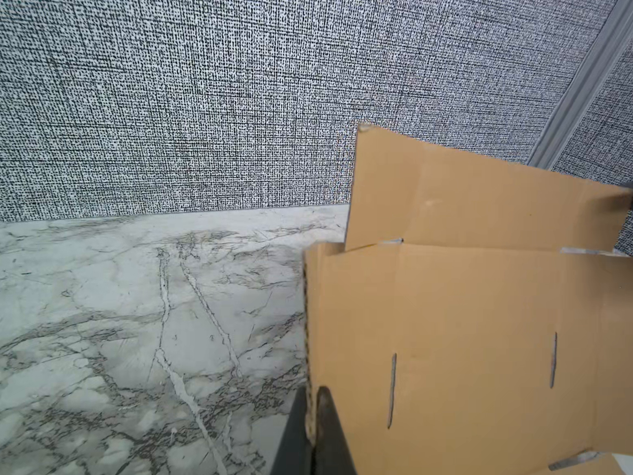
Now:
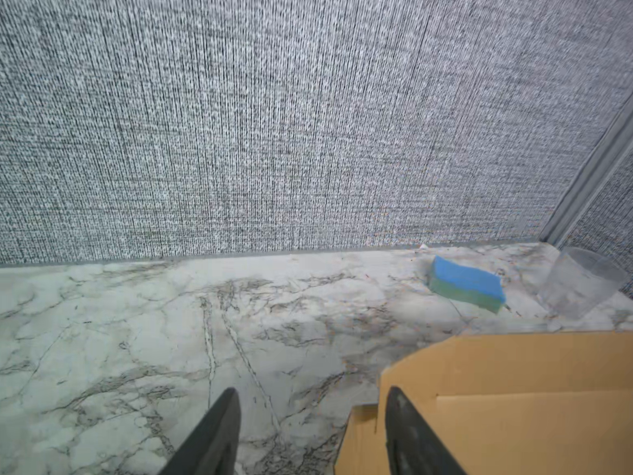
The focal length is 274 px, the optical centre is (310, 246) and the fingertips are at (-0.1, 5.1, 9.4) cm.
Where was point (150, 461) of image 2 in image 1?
[89, 398]
